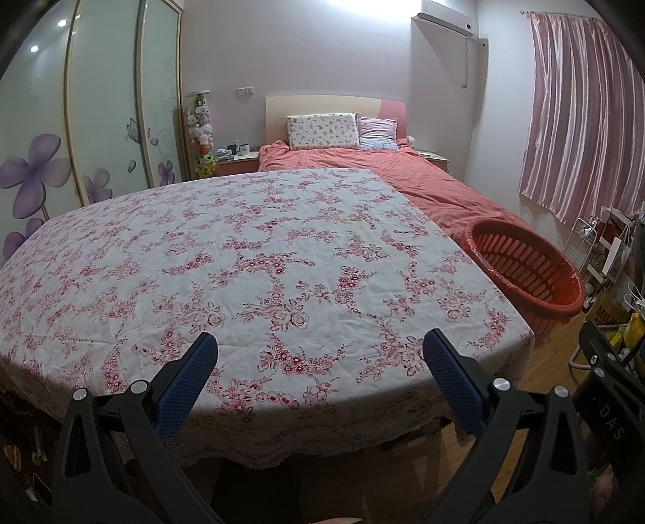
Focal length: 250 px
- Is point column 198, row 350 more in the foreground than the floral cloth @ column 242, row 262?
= Yes.
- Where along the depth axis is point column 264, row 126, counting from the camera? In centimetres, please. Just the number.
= 221.4
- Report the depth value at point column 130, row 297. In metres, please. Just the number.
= 0.223
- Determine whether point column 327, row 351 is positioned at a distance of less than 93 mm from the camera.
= No.
